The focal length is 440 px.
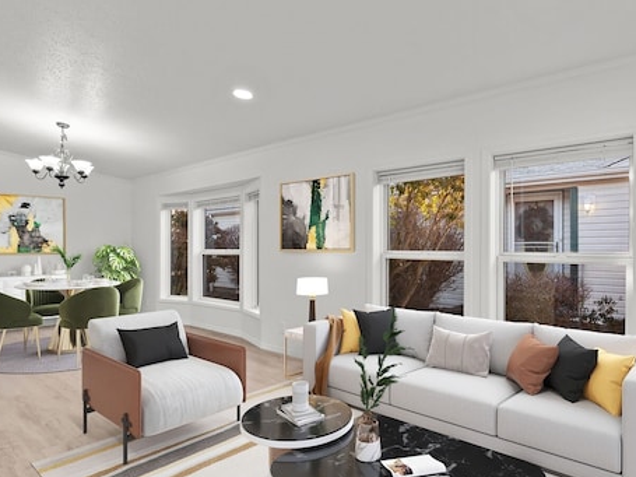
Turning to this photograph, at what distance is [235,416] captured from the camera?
335 cm

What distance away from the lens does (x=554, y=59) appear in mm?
2912

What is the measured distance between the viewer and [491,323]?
3.18 m

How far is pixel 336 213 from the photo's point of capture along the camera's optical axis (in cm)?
464

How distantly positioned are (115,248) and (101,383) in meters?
5.16

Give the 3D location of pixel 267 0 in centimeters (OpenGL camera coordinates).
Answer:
(-28, 135, -255)

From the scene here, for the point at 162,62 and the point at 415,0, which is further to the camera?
the point at 162,62

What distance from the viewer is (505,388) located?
9.03 feet

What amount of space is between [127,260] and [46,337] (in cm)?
173

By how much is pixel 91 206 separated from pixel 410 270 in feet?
19.2

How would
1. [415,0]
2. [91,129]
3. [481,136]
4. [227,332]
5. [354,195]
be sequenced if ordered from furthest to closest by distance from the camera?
1. [227,332]
2. [91,129]
3. [354,195]
4. [481,136]
5. [415,0]

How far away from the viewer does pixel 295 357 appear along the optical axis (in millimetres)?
5092

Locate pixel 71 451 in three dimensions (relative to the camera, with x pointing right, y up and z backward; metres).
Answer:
(-1.57, -1.36, -2.84)

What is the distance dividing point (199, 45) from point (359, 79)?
121 centimetres

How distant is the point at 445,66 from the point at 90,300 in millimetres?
4329

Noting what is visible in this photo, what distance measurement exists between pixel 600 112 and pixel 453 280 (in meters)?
1.72

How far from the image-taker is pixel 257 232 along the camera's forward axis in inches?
241

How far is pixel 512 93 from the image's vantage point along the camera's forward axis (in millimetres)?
3381

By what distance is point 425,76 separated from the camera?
3323mm

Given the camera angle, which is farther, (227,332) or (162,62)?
(227,332)

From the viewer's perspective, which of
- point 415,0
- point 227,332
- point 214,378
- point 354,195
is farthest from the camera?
point 227,332

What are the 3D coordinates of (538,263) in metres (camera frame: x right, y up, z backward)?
(1.74, -0.20, -3.37)

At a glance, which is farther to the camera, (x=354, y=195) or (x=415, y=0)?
(x=354, y=195)
